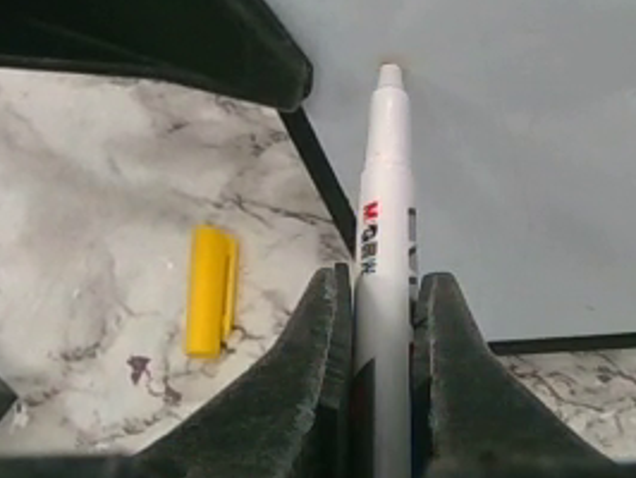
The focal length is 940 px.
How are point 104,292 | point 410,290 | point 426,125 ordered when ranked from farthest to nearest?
point 104,292
point 426,125
point 410,290

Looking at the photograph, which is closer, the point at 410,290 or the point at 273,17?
the point at 410,290

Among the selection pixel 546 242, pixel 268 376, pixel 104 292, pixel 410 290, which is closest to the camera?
pixel 268 376

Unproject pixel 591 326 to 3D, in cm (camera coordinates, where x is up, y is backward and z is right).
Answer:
(-2.3, -23.8, 7.1)

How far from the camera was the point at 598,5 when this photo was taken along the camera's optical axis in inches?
6.46

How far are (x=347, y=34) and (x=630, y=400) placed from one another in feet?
0.441

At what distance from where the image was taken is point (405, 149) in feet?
0.545

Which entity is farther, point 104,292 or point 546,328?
point 104,292

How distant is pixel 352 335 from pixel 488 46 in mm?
78

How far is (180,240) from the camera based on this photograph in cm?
32.6

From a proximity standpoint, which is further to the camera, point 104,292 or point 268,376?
point 104,292

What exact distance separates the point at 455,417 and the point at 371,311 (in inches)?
1.90

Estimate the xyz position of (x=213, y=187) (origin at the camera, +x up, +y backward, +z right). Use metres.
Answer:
(0.018, -0.327, -0.035)

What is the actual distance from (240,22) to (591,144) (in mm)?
76

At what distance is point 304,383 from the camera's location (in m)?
0.102

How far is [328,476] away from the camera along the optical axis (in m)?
0.088

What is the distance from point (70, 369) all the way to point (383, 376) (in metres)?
0.224

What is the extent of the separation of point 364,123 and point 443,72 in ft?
0.075

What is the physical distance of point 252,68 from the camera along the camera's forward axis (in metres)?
0.184

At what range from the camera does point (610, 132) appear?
18.7 centimetres

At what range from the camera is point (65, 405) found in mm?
324

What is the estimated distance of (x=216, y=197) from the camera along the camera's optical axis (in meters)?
0.326

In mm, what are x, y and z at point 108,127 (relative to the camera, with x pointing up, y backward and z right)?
(41, -354, -76)
